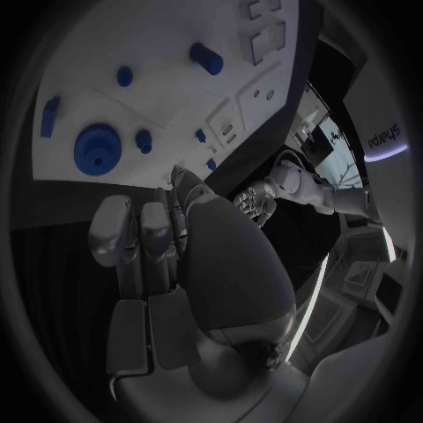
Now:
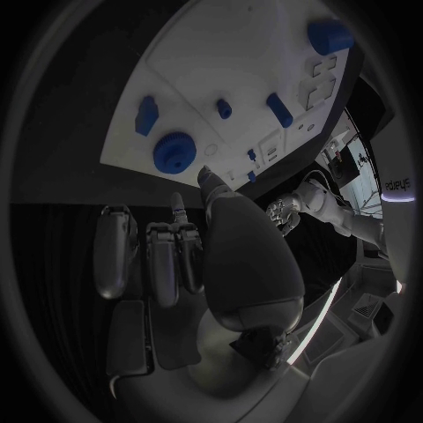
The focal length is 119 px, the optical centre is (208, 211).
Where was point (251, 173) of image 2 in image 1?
[211, 161]
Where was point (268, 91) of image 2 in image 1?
[190, 43]
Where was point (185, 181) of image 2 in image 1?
[124, 181]
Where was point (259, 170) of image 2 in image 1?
[219, 156]
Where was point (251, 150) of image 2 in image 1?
[199, 130]
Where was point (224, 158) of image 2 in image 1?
[165, 146]
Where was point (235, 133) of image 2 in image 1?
[161, 107]
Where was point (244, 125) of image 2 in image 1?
[170, 94]
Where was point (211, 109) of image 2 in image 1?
[115, 84]
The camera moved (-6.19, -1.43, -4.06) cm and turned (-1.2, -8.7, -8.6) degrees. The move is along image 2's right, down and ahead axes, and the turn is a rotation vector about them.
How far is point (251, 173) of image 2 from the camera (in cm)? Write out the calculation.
In image 1: (211, 161)
Lens distortion: too large to triangulate
Estimated depth ≈ 32.7 cm
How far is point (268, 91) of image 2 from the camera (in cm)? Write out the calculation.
In image 1: (190, 43)
Lens distortion: too large to triangulate
Estimated depth ≈ 10.5 cm
